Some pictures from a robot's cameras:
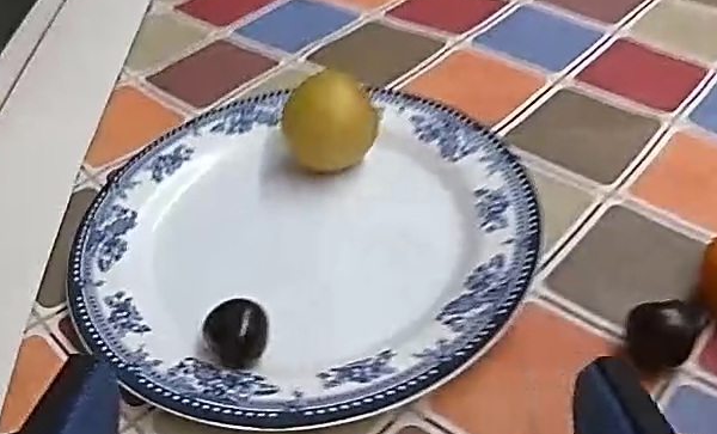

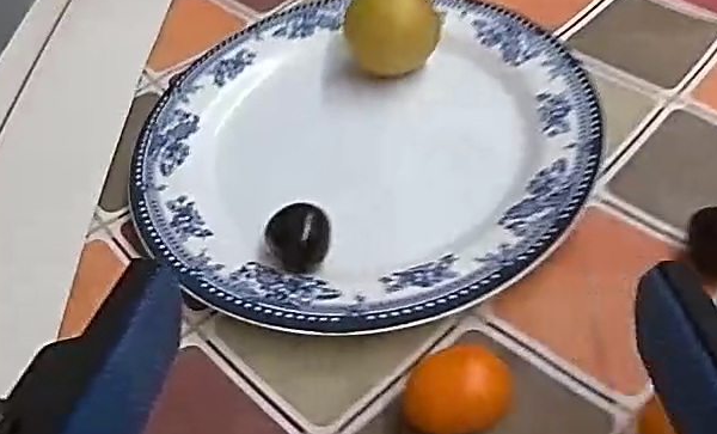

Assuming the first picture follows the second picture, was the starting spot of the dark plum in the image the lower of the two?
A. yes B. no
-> B
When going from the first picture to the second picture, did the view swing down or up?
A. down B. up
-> A
